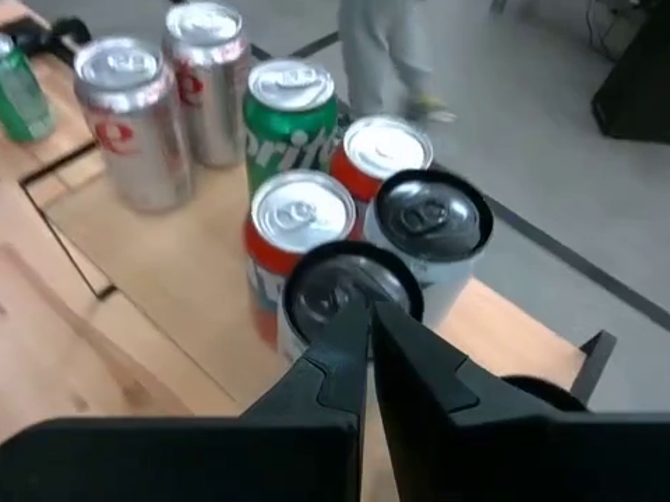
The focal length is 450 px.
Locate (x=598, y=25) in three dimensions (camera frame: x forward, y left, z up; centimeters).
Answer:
(250.4, -147.6, 126.5)

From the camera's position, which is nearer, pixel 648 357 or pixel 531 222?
pixel 648 357

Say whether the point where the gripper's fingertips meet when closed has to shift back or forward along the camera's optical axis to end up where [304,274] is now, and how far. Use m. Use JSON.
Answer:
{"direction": "forward", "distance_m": 0.078}

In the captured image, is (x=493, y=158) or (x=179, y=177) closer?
(x=179, y=177)

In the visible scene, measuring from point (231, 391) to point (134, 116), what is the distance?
19.6cm

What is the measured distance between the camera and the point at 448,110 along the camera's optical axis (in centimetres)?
219.4

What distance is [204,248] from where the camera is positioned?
37.3cm

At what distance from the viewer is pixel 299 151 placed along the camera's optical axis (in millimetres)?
312

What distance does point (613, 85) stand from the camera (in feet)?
6.752

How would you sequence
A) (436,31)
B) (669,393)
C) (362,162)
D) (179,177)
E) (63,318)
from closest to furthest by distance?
1. (362,162)
2. (179,177)
3. (63,318)
4. (669,393)
5. (436,31)

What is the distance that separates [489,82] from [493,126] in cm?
36.3

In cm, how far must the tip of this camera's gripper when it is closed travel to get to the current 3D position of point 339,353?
3.5

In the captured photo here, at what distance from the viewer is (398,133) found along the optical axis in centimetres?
29.9

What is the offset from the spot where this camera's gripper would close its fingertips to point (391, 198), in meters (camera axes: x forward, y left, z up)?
(0.106, -0.016, 0.042)

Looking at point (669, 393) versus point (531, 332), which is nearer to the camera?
point (531, 332)

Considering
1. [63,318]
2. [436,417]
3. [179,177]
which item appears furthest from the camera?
[63,318]

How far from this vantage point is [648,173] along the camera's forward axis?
2054mm

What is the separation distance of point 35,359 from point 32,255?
0.437 ft

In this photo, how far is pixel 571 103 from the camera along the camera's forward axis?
232.4 centimetres

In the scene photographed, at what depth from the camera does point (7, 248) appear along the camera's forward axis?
52.2 centimetres

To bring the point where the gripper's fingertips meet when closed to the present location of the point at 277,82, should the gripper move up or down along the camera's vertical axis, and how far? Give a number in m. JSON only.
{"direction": "up", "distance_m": 0.135}

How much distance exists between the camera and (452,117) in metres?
2.162

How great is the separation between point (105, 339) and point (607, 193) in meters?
2.085

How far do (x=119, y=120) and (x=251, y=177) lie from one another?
0.322 ft

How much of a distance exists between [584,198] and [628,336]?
2.115 ft

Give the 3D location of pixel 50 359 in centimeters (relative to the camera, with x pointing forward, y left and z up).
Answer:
(45.2, 28.4, -10.8)

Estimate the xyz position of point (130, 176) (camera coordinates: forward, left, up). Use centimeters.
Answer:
(34.1, 15.5, 5.7)
